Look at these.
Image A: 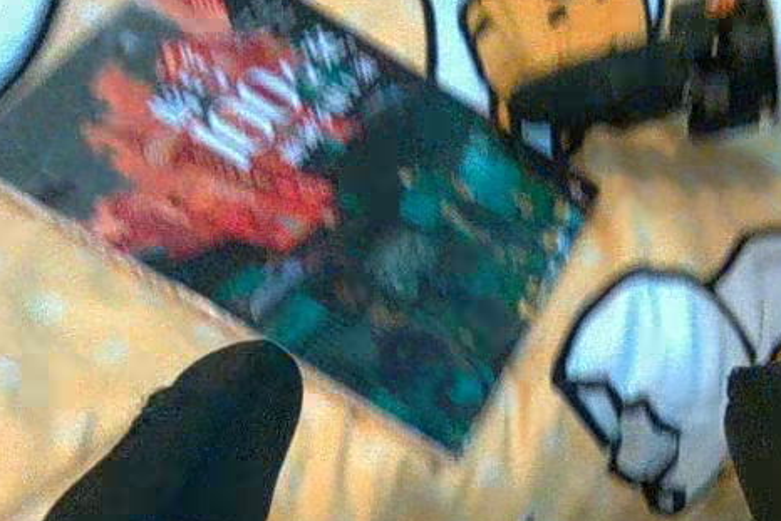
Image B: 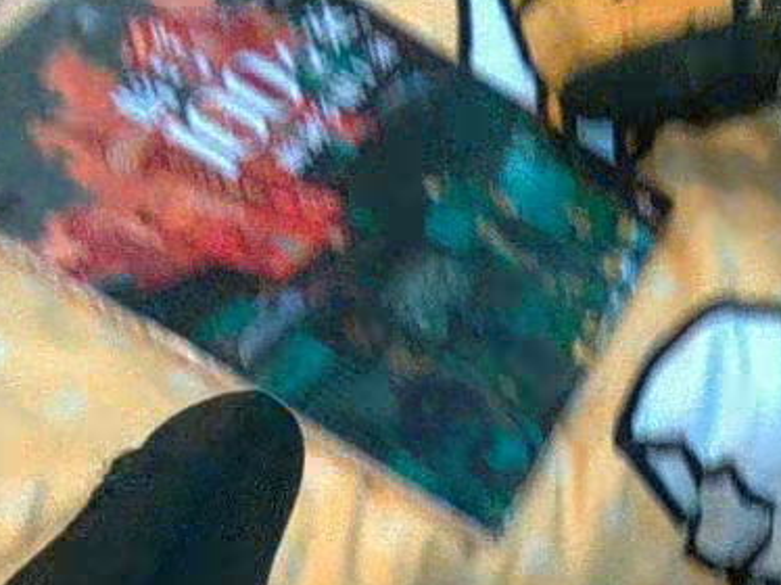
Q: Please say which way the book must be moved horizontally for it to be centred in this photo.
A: right
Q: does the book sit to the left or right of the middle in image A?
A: left
